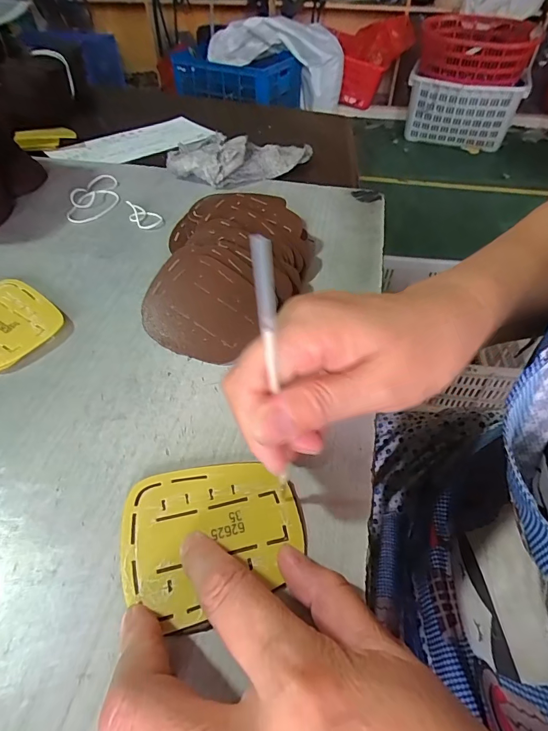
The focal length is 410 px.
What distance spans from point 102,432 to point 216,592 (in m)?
0.126

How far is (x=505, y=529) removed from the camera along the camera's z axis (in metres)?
0.227

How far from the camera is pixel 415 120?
2.352m

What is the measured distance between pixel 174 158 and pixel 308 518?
396 millimetres

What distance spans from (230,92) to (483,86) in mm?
1331

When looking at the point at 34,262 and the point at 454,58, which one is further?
the point at 454,58

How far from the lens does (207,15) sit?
2.063 m

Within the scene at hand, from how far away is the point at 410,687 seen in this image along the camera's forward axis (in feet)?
0.400

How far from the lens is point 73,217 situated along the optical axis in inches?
15.30

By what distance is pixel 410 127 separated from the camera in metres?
2.387

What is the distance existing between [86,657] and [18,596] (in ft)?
0.139

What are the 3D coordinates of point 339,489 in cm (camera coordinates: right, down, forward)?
(3.4, 6.5, 21.3)

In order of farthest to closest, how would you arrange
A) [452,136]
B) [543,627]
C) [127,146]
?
[452,136]
[127,146]
[543,627]

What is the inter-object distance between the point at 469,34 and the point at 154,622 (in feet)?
9.521

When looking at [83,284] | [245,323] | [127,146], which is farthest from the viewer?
[127,146]

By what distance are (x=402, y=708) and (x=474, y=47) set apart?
9.337 ft

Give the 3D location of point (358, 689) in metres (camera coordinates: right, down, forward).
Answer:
(0.024, 0.094, 0.117)

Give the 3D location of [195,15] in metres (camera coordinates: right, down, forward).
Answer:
(-0.394, -1.751, 2.036)

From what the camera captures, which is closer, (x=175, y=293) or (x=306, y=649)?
(x=306, y=649)

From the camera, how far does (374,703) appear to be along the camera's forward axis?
0.380 feet

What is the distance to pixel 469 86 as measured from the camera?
6.924 feet

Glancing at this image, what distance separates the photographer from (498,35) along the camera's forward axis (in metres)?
2.108

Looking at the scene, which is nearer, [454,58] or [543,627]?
[543,627]
